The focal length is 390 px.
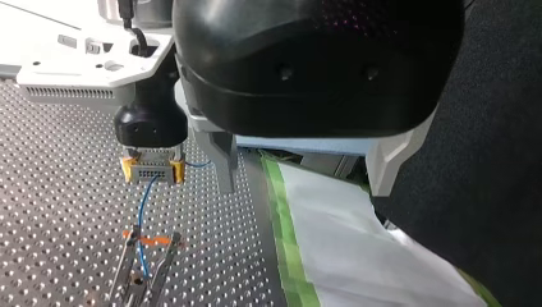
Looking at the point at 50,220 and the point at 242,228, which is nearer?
the point at 50,220

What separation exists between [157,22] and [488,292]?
2.479 ft

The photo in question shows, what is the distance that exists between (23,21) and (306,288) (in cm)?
105.0

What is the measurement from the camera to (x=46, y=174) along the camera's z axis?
537 mm

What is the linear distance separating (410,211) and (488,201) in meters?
0.161

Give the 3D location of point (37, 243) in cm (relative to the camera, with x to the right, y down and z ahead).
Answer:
(-26.0, 8.5, 42.7)

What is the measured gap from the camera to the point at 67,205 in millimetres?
497

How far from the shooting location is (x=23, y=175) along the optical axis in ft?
1.692

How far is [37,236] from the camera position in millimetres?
434

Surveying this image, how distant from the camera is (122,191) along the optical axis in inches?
22.48

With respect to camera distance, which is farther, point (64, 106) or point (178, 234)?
point (64, 106)

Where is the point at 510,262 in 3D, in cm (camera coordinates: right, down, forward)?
(43.5, 18.0, 72.0)

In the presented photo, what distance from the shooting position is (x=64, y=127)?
2.204 ft

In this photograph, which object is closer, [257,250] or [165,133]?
[165,133]

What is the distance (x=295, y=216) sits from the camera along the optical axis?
70.8cm

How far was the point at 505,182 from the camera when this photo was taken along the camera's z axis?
737mm

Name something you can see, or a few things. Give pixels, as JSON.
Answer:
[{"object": "orange-tipped clip", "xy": [150, 242]}, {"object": "cable", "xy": [143, 200]}]

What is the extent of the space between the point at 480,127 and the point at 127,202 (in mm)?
665
